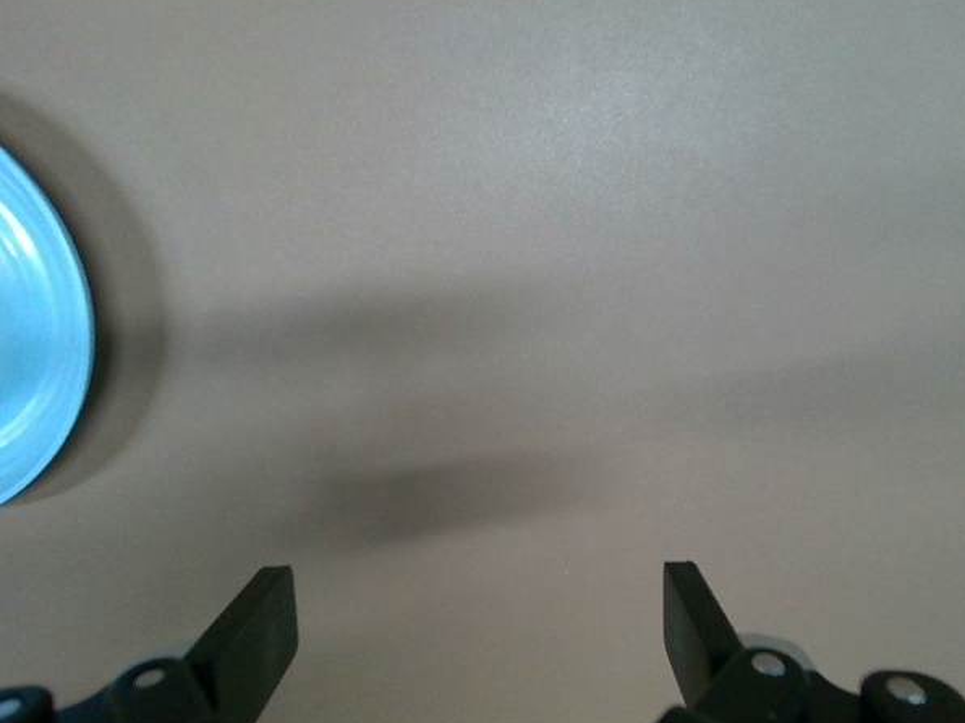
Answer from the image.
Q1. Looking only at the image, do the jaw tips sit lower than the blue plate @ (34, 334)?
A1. Yes.

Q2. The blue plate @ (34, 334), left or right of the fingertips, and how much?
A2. 20.2 cm left.

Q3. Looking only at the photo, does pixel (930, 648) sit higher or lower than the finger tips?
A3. Lower.

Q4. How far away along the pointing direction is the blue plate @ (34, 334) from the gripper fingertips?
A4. 11.8 cm.

